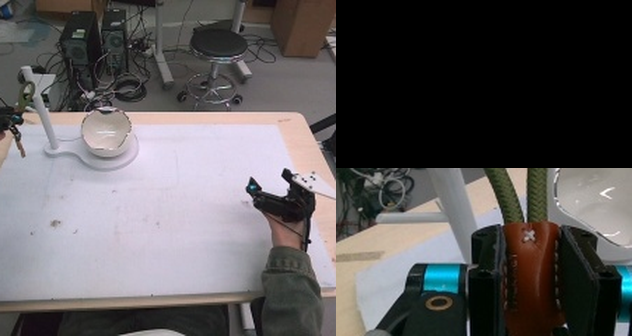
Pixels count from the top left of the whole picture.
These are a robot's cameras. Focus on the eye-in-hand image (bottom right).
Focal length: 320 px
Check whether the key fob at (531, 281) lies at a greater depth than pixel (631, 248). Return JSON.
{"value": false}
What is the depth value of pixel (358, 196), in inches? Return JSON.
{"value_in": 57.6}
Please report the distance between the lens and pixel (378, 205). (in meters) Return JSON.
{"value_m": 1.455}
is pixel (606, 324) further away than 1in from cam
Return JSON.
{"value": true}
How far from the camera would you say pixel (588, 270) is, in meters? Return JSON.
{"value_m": 0.075}
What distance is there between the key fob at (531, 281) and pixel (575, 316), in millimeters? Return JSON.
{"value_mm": 16}
